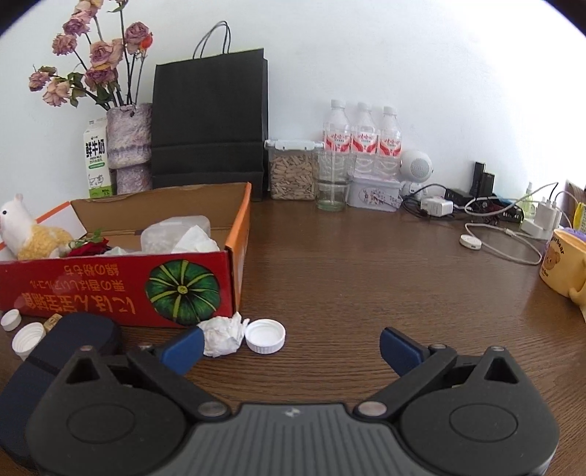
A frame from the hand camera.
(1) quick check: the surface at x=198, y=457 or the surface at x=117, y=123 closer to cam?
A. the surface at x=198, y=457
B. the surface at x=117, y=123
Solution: A.
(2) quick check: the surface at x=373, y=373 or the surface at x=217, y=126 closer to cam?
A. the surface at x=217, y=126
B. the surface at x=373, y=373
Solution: B.
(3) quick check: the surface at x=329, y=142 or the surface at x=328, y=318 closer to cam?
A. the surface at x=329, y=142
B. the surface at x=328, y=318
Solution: B.
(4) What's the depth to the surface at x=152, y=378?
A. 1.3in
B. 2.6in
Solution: B.
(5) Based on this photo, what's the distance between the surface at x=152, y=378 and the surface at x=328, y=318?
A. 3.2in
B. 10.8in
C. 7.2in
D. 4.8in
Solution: C.
